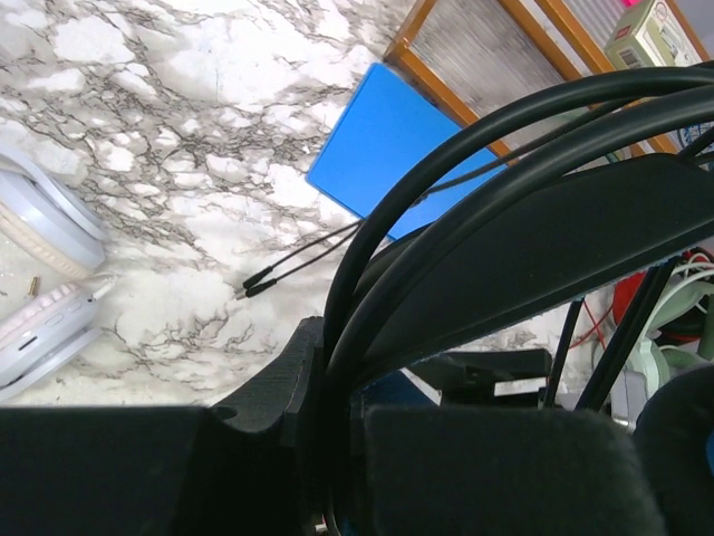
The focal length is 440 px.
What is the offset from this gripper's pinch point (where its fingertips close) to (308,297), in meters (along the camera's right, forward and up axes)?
(-0.047, 0.306, -0.006)

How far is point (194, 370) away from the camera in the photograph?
407 millimetres

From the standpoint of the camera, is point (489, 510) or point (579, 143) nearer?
point (489, 510)

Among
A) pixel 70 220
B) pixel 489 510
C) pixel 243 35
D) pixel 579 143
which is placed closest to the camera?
pixel 489 510

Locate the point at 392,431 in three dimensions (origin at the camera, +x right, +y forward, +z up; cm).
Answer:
(0.2, 3.3, -1.2)

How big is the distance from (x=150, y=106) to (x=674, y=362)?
29.73 inches

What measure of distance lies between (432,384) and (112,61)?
387 mm

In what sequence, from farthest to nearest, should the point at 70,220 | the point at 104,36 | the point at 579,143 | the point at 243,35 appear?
the point at 243,35 > the point at 104,36 > the point at 70,220 > the point at 579,143

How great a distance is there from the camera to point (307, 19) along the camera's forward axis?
1.471ft

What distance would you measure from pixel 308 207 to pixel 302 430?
0.40 metres

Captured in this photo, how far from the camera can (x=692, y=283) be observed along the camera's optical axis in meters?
0.58

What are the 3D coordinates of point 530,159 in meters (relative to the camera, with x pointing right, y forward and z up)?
(0.031, 0.078, 0.021)

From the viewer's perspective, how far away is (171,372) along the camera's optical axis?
39.8 centimetres

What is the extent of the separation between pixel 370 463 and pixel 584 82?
9.8 centimetres

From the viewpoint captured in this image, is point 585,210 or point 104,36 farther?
point 104,36

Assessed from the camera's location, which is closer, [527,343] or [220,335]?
[220,335]

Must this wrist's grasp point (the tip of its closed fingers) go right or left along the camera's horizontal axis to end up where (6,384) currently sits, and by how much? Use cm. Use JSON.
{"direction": "left", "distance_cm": 23.2}

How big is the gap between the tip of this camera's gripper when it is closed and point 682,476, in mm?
132

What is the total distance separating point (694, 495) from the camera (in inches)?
5.79

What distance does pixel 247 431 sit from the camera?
41 millimetres

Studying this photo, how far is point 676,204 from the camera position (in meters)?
0.09

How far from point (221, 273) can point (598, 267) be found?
1.236ft

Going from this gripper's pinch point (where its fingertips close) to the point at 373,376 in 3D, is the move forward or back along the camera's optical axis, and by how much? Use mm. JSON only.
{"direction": "back", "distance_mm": 59}

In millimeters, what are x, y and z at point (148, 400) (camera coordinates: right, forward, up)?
(-191, 391, -114)

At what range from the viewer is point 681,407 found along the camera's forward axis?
0.17 metres

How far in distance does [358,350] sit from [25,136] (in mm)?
393

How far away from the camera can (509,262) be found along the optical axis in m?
0.09
